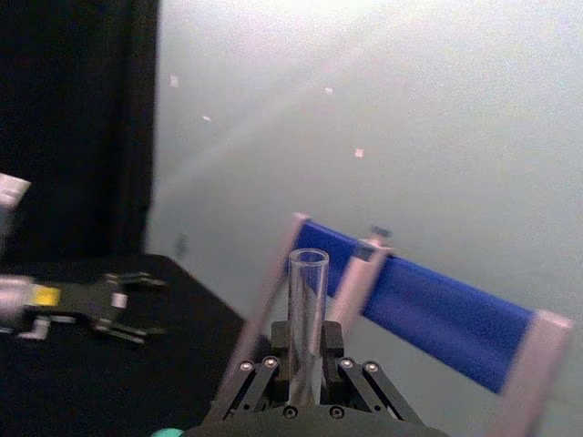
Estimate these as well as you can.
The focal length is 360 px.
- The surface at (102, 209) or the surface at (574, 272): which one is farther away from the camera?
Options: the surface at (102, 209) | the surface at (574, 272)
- the surface at (102, 209)
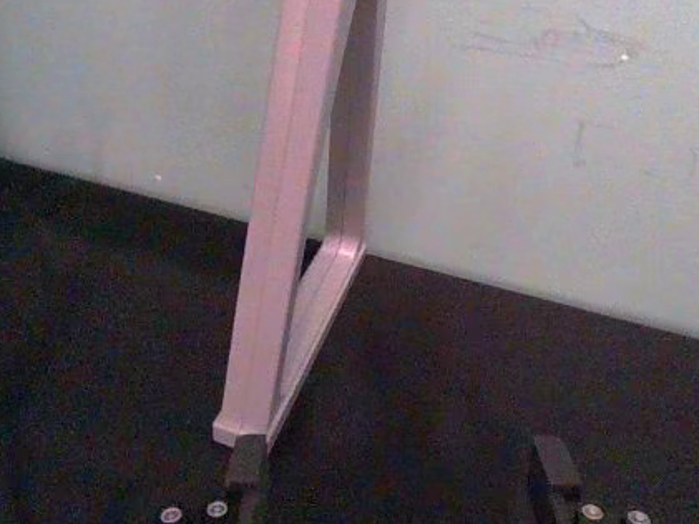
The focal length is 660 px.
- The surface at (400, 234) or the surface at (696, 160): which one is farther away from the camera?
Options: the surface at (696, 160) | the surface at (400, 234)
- the surface at (400, 234)
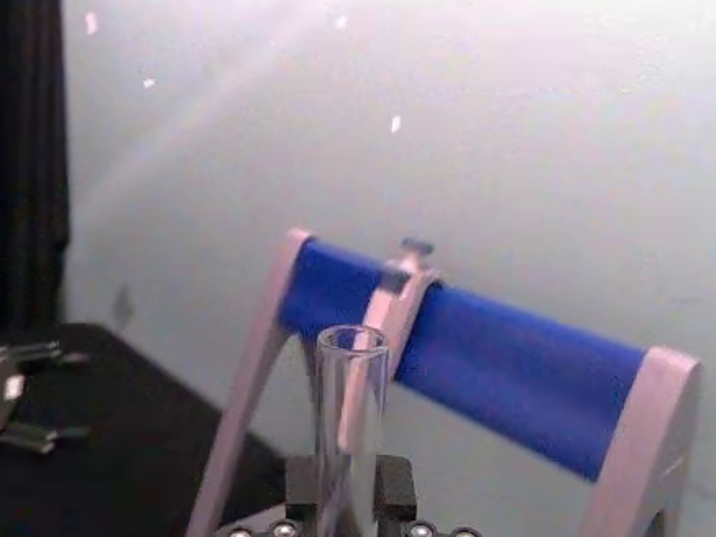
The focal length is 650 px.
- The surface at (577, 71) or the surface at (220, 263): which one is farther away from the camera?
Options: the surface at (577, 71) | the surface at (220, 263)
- the surface at (220, 263)
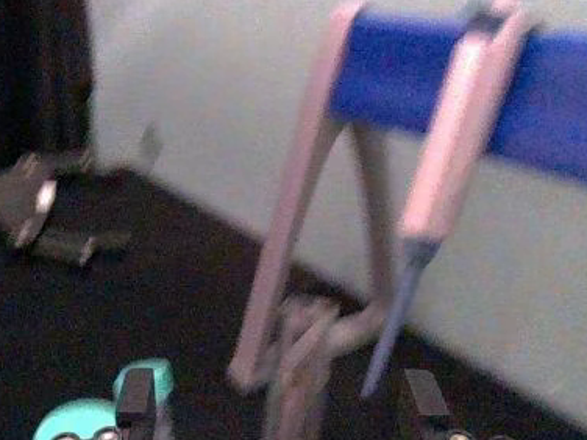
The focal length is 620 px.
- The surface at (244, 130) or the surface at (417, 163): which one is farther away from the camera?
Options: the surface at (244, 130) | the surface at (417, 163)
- the surface at (244, 130)
